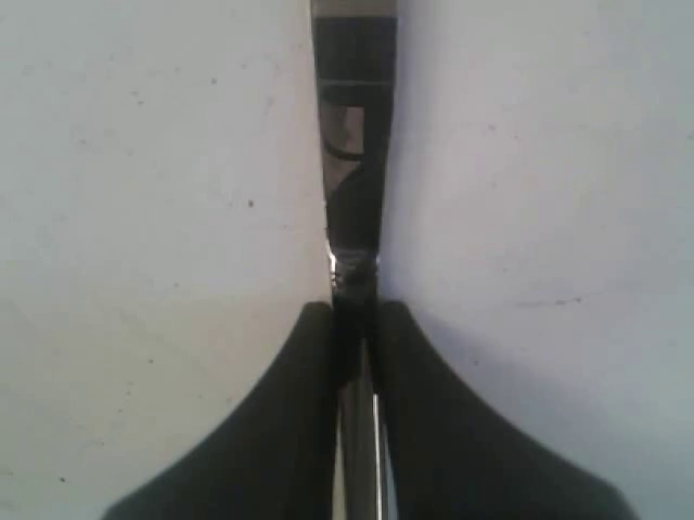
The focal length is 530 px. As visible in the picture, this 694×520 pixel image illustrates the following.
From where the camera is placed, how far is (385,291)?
12.6cm

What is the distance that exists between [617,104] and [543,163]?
19 mm

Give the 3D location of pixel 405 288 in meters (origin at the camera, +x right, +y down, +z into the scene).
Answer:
(0.014, 0.012, 0.126)

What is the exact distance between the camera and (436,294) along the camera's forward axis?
127 mm

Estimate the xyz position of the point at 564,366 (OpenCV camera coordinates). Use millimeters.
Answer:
(53, 31, 130)

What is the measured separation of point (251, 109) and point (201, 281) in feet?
0.138

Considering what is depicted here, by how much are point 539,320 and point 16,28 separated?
13.3cm

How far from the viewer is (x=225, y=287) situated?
0.128 meters

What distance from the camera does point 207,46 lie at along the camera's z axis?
0.114 m

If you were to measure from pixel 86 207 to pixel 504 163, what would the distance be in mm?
96

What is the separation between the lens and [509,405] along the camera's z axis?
13.3 centimetres

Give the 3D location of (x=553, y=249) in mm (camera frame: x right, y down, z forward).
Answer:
(47, 3, 122)

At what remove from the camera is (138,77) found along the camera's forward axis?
0.116m

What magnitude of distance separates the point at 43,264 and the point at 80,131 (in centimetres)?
3.4

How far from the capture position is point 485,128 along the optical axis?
116mm

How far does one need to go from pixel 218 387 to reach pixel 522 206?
86mm

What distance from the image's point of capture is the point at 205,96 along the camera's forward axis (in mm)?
117

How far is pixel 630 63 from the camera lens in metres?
0.111
